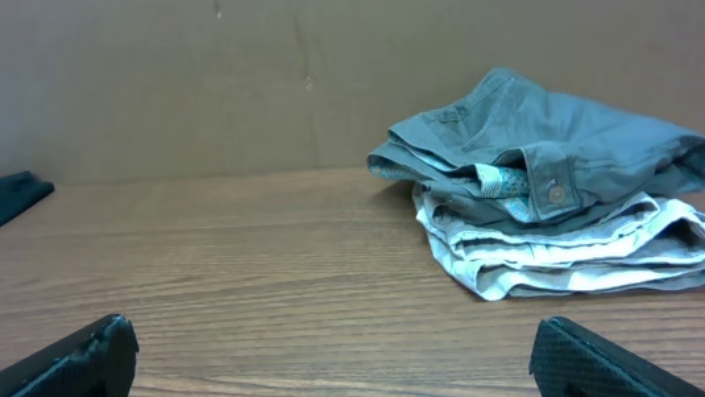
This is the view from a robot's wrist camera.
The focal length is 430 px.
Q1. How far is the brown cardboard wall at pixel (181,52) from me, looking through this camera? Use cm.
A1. Around 56.7 cm.

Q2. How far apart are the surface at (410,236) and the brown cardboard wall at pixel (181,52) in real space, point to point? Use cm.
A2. Around 39.5 cm.

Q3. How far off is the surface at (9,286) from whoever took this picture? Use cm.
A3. Around 44.8 cm.

